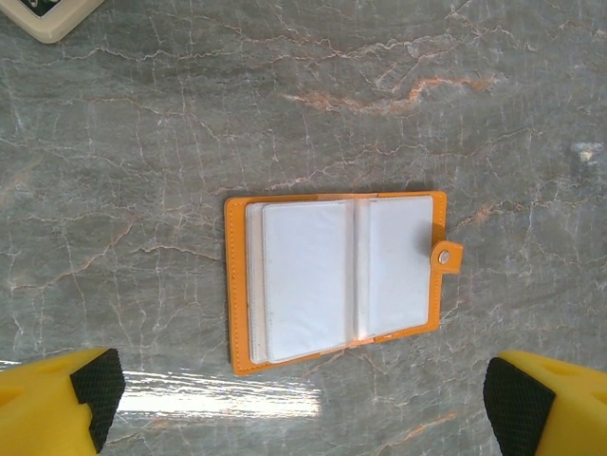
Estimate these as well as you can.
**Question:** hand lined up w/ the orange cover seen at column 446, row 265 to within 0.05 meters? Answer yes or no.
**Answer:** No

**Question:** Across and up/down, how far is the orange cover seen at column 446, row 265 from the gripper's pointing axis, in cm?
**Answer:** Right: 9.8 centimeters and down: 6.2 centimeters

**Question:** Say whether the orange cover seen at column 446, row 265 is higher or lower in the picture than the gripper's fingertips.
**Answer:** Higher

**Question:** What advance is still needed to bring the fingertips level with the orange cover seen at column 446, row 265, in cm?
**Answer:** ~15.2 centimeters

